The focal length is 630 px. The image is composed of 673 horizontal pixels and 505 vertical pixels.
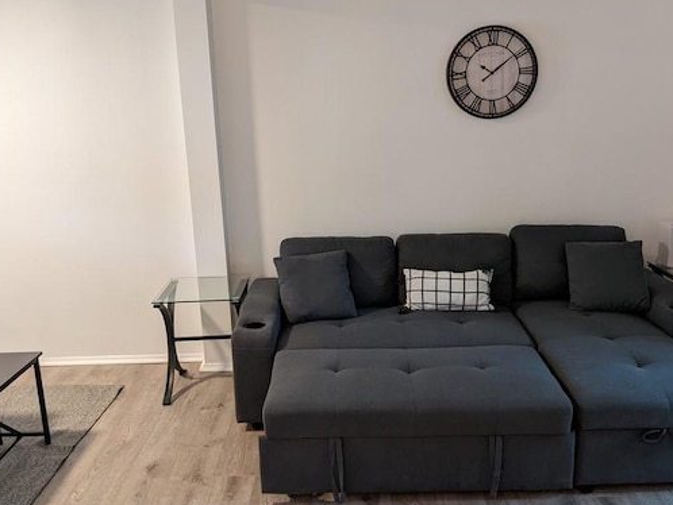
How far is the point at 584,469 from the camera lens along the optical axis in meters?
2.50

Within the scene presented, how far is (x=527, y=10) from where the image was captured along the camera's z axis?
11.3 ft

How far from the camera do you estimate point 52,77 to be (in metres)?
3.59

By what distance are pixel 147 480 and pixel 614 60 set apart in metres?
3.24

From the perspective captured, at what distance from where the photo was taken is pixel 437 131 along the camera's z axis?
143 inches

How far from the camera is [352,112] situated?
3622 mm

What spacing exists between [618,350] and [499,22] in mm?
1885

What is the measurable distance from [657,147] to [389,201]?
5.17 ft

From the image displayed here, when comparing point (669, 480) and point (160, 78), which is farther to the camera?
point (160, 78)

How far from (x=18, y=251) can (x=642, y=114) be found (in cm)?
375

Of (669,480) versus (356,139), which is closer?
(669,480)

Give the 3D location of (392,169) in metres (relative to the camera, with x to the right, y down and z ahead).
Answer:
(0.33, -0.49, 3.69)

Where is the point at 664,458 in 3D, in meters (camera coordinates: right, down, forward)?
(1.31, 0.82, 2.48)

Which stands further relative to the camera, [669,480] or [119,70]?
[119,70]

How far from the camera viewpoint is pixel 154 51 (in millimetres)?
3547

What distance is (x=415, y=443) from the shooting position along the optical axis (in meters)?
2.48

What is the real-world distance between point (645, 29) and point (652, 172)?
31.6 inches

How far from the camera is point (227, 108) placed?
3638 millimetres

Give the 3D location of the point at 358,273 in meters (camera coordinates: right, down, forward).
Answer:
(0.12, 0.12, 3.50)

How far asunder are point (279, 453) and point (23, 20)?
2.76 metres

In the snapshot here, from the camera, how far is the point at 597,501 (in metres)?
2.50
